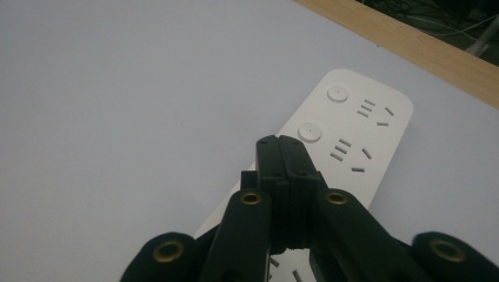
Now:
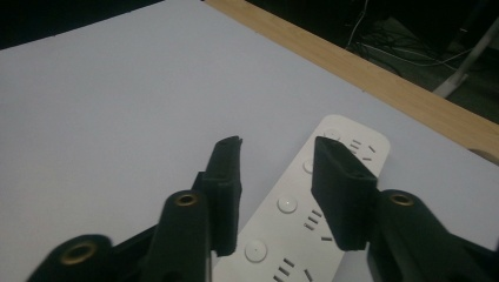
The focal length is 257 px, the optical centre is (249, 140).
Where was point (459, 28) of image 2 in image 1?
out of view
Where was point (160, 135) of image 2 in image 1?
[124, 96]
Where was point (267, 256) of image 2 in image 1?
hidden
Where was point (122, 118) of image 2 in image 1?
[80, 75]
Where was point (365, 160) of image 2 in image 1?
[379, 126]
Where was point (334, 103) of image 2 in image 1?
[342, 60]
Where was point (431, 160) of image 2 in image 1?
[462, 129]
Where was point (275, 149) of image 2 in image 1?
[266, 114]
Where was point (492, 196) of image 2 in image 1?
out of view
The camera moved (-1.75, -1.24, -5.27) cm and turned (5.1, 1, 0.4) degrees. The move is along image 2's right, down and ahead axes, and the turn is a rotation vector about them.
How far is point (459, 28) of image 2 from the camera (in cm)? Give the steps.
Match in image 1: out of view, so can't triangulate
Estimated depth: about 136.0 cm
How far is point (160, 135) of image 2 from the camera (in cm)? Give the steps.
Match in image 1: (124, 96)
Lens distortion: small
With the camera's turn undone = (124, 96) rotated by (-5.1, -1, -0.4) degrees = (120, 120)
Disparity in x = 120 - 160 = -40 px
Pixels from centre = 120 - 249 = -129 px
Depth = (focal length * move right - pixels from centre * move ahead) / disparity = (257 * (-1.75) - (-129) * (-5.27)) / (-40) = (-449.75 - 679.83) / (-40) = -1129.58 / (-40) = 28.2 cm
